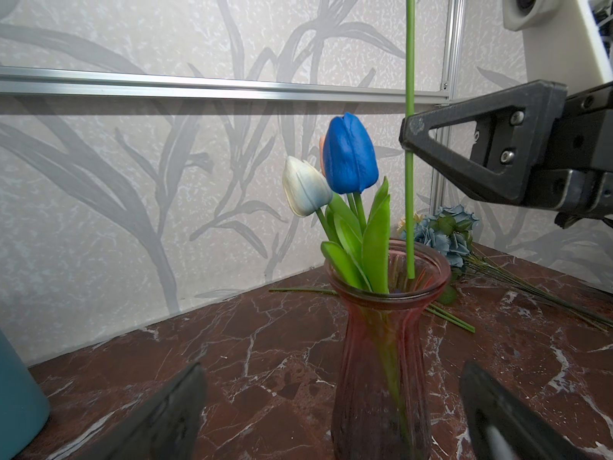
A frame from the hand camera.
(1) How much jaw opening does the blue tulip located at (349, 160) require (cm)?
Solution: That'd be about 3 centimetres.
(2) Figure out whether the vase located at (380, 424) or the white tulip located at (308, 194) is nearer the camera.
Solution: Going with the white tulip.
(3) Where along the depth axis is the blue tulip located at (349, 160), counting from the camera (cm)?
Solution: Maybe 14 centimetres.
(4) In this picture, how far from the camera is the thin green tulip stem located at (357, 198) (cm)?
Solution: It's 16 centimetres away.
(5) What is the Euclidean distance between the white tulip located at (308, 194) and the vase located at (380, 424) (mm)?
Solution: Just about 193 millimetres.
